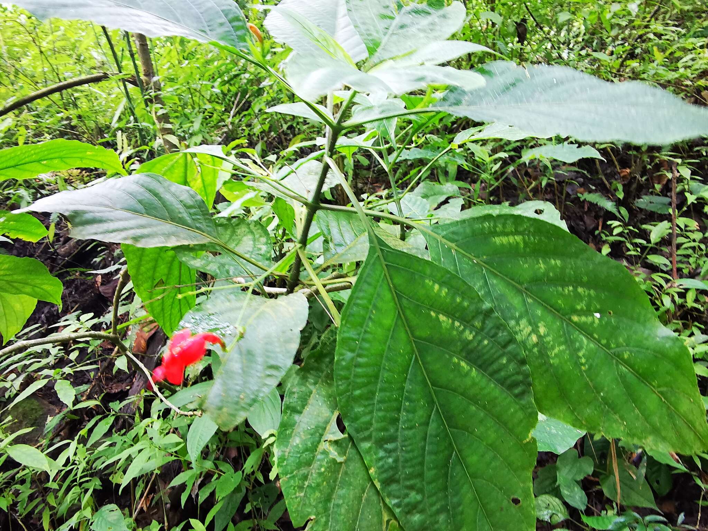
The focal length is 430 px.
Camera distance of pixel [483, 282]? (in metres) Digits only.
0.343

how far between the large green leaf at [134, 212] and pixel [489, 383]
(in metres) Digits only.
0.290

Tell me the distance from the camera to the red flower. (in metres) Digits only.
0.295

